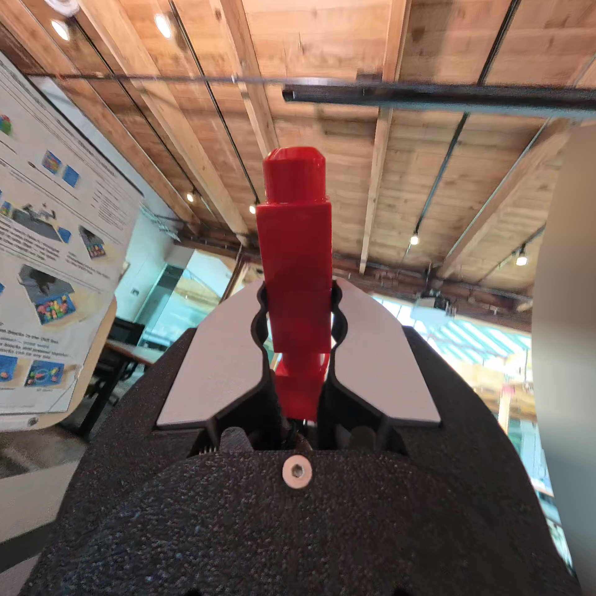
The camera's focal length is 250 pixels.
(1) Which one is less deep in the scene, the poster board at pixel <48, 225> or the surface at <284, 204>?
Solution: The surface at <284, 204>
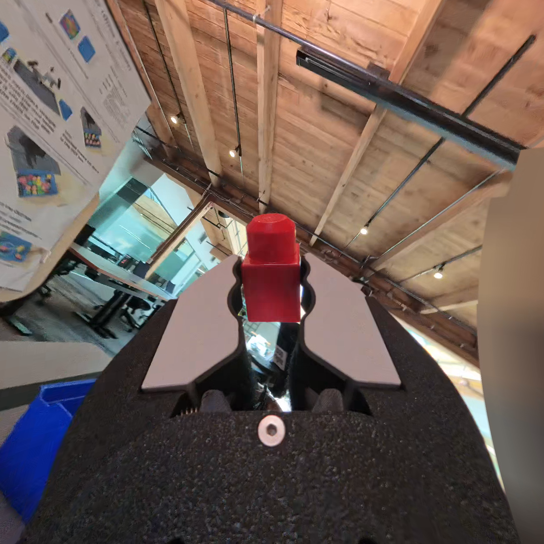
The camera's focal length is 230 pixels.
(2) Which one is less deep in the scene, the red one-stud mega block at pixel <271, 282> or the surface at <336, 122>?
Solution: The red one-stud mega block at pixel <271, 282>
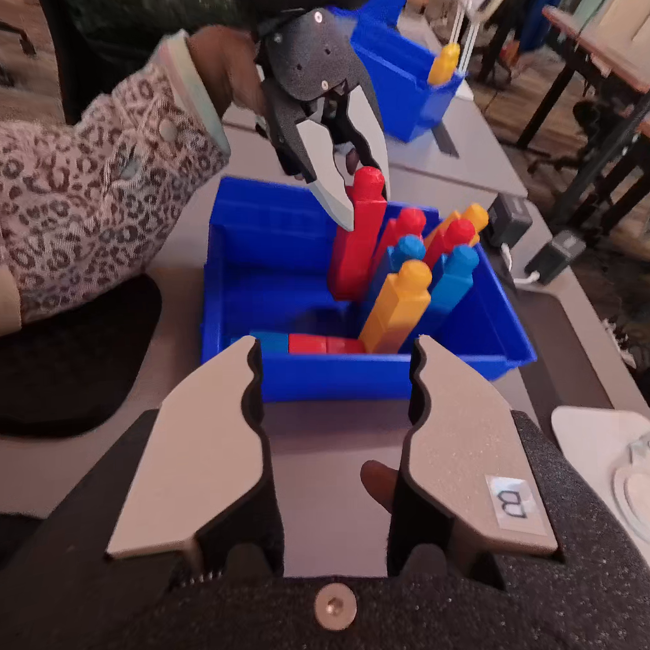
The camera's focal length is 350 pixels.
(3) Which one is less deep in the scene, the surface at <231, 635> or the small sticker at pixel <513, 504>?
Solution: The surface at <231, 635>
